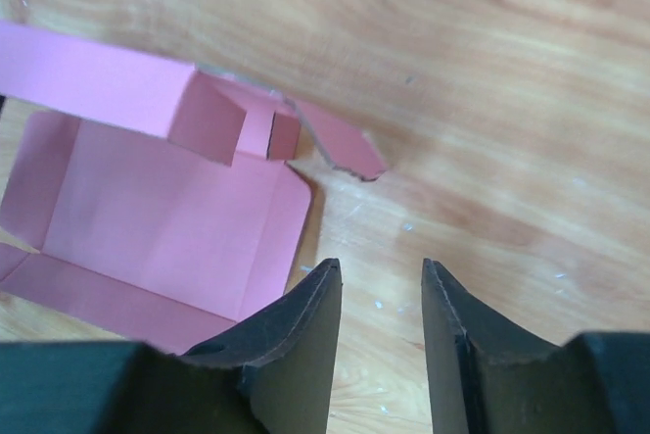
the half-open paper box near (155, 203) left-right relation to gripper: left
